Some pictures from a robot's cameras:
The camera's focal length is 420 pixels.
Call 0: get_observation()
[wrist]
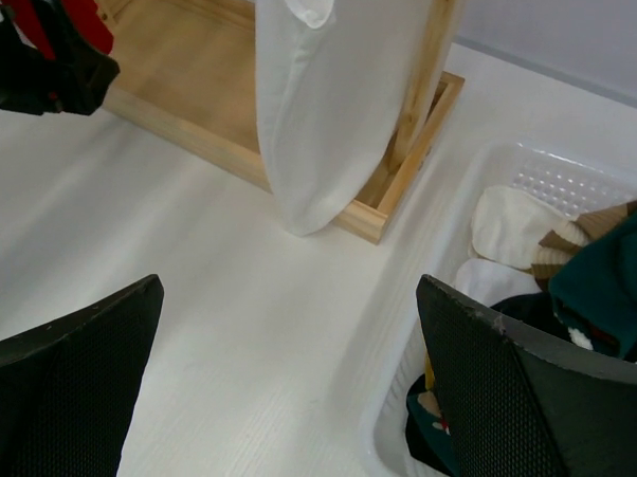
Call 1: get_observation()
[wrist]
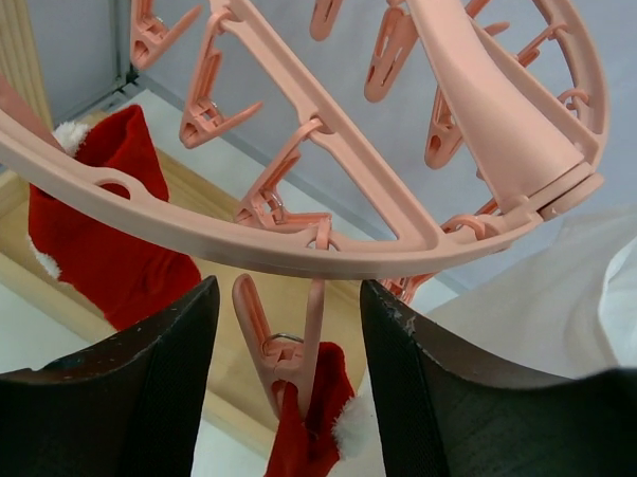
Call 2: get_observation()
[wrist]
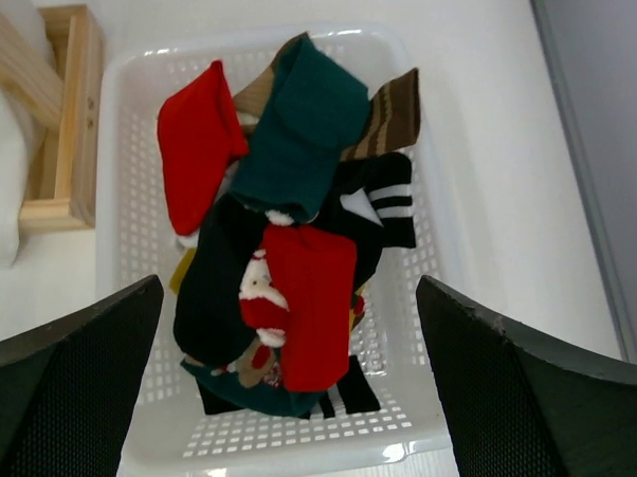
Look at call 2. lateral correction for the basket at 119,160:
Left.
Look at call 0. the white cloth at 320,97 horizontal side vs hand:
Right.
